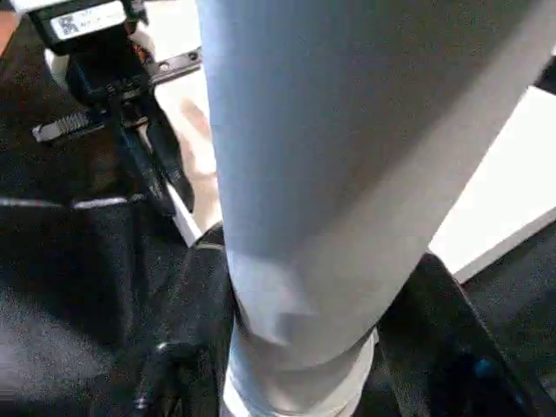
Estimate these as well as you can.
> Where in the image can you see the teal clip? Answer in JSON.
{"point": null}
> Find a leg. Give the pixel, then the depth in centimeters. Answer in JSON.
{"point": [330, 175], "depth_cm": 4.8}
